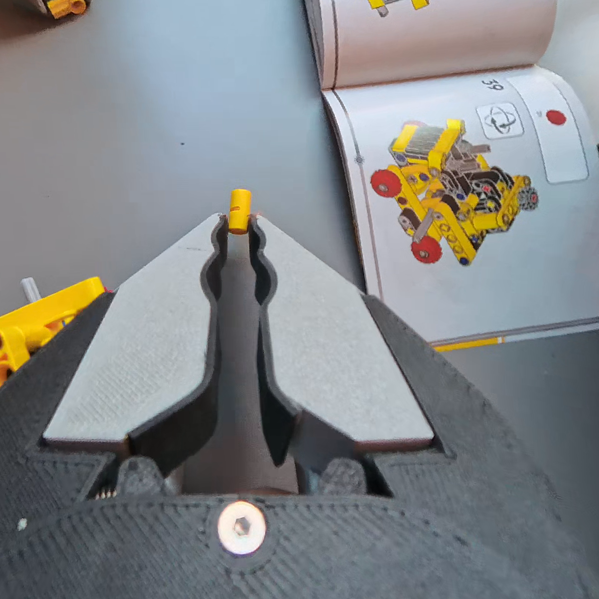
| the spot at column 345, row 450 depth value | 69 mm. |
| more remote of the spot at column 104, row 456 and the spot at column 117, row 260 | The spot at column 117, row 260. |
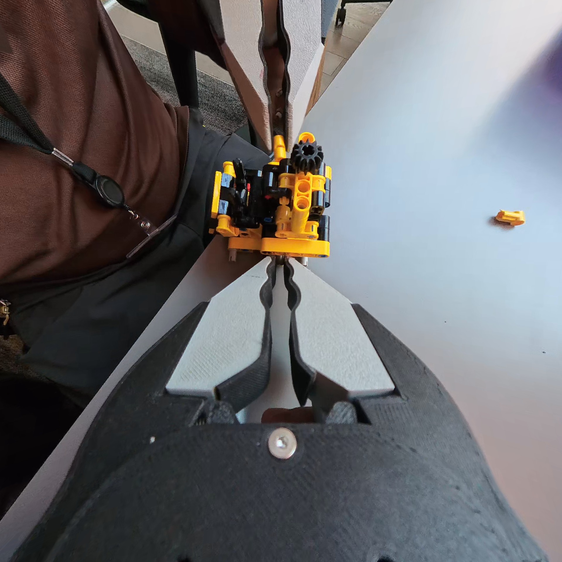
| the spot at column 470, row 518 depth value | 40 mm. |
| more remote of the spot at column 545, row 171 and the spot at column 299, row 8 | The spot at column 545, row 171. |
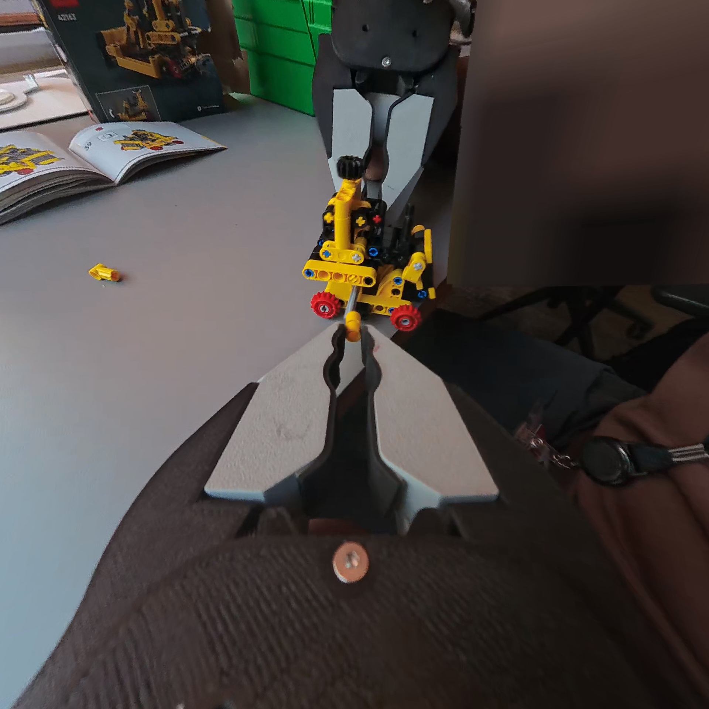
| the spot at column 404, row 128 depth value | 188 mm. |
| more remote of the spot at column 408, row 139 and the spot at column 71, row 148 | The spot at column 71, row 148. |
